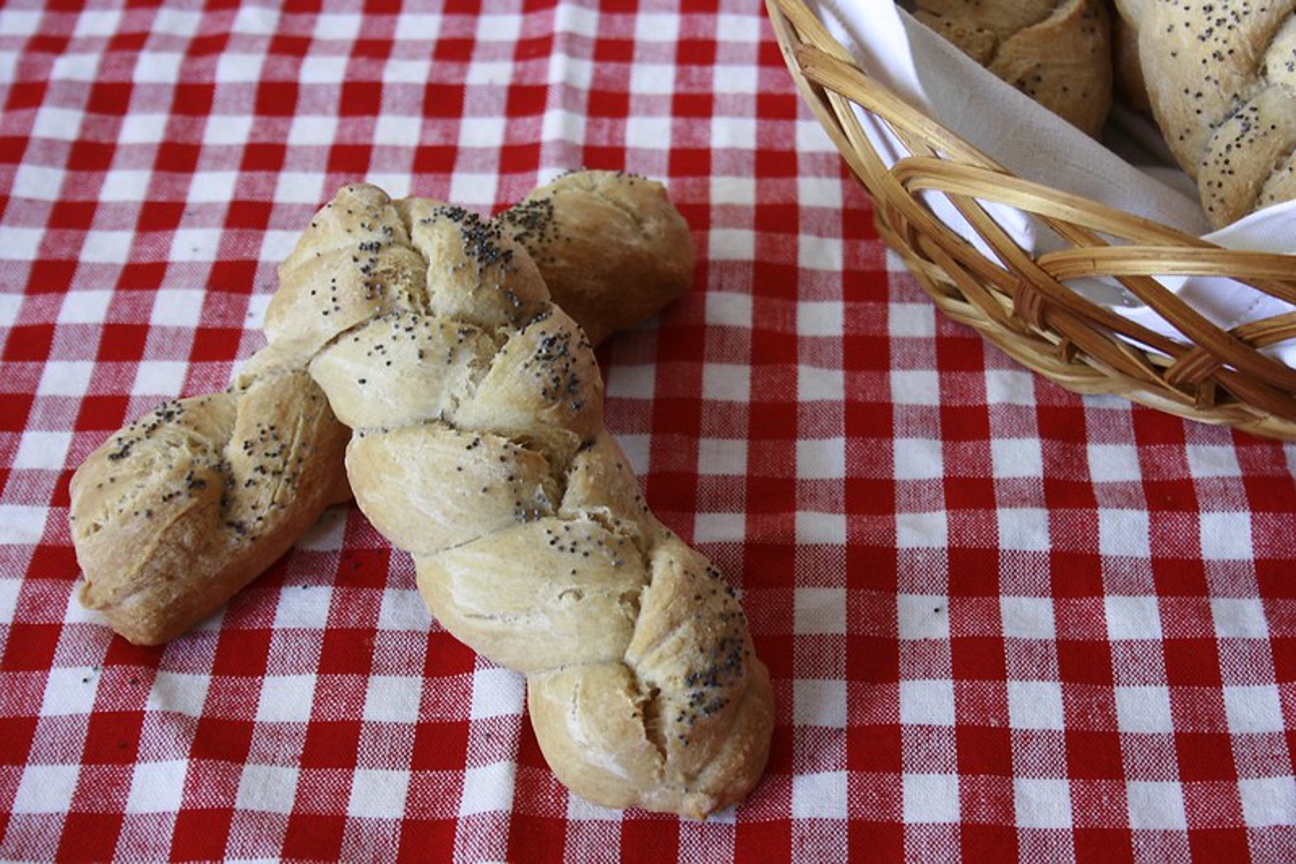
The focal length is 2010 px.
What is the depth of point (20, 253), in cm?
51.2
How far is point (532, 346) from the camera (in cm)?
41.7
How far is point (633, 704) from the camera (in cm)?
39.2
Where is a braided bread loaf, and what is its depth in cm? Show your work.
Position in the image: (524, 501)
Edges: (330, 205), (719, 803)
Apparent size = √((719 − 330)² + (803 − 205)²) = 713 px
Real size ≈ 14.5 cm
Distance from the camera = focal length × real size ÷ apparent size = 2010 × 14.5 ÷ 713 = 40.9 cm
